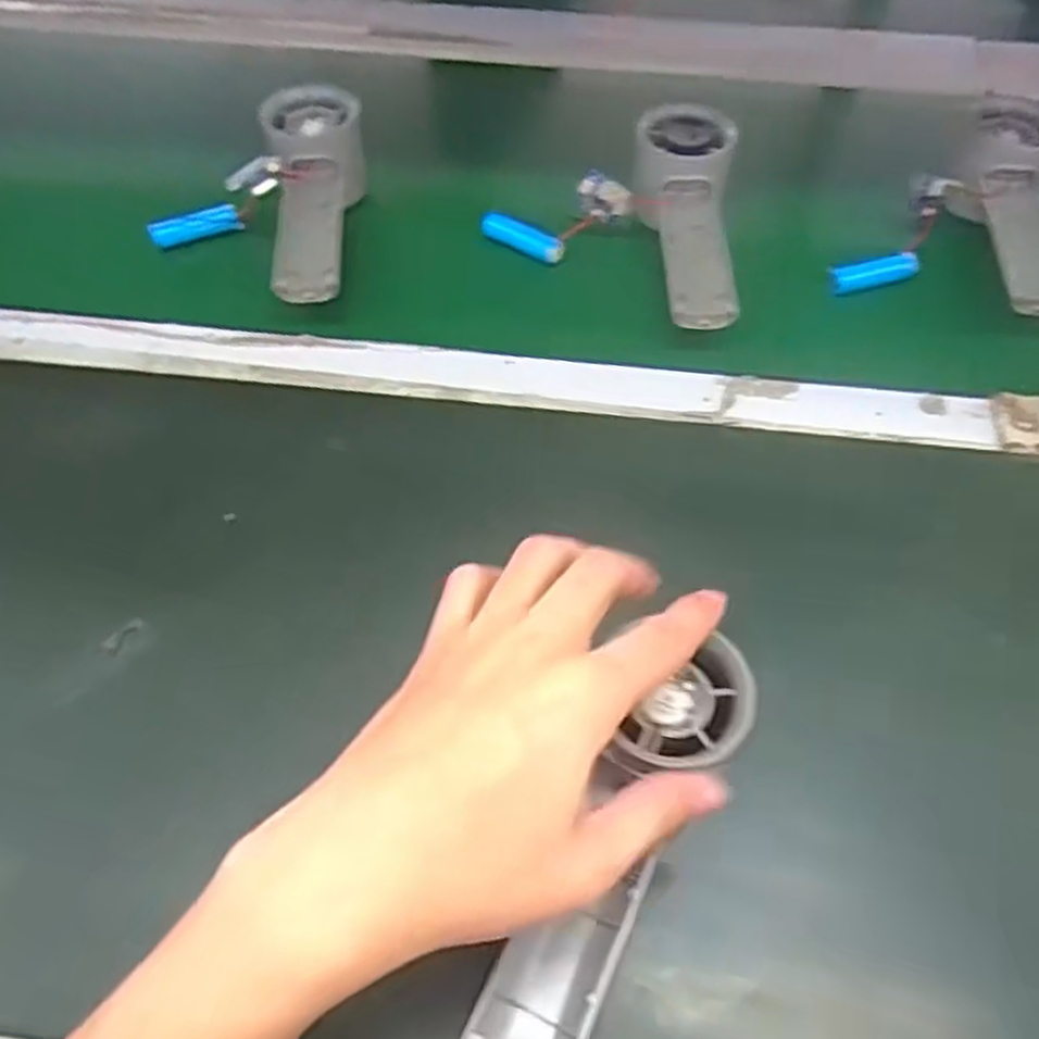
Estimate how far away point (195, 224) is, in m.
0.536
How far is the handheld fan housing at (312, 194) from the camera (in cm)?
53.0
